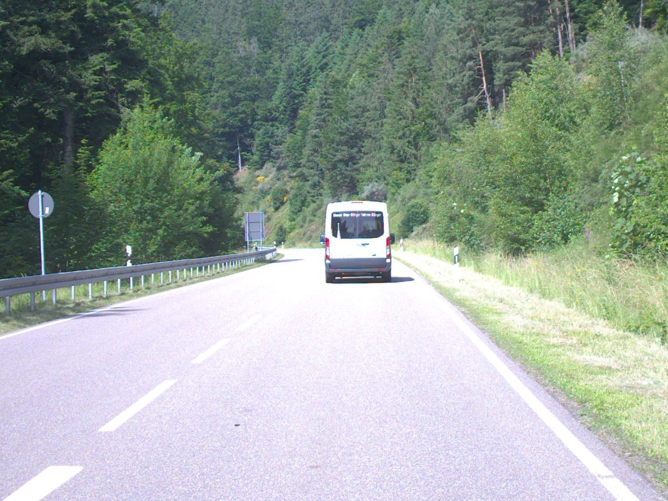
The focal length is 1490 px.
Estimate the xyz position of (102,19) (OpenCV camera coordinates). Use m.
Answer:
(-11.97, -11.87, 77.38)

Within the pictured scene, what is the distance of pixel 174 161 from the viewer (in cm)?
6957

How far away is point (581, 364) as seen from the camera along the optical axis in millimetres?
17039

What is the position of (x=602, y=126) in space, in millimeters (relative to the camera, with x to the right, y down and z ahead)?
(9791, -4497, 54303)

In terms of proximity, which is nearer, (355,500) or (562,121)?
(355,500)

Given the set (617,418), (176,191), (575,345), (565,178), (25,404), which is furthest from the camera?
(176,191)

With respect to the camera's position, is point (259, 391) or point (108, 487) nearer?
point (108, 487)

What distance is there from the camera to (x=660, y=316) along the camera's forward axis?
902 inches

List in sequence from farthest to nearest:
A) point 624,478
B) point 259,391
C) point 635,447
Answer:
point 259,391 → point 635,447 → point 624,478

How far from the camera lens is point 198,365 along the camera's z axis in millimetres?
17419

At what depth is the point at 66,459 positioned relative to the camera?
1015 centimetres

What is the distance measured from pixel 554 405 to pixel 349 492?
470cm

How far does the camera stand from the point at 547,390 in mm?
14606

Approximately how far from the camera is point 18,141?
73730 mm

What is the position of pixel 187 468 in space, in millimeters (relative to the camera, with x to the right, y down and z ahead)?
(-960, 1419, 9820)

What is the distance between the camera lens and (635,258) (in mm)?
31499

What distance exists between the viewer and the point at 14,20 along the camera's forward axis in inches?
2892

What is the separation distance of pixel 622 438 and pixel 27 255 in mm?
38717

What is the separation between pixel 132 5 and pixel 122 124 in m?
6.33

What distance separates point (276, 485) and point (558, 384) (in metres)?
6.81

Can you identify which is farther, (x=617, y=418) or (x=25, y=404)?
(x=25, y=404)

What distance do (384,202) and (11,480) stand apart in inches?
1381

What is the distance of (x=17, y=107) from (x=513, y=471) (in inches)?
2700
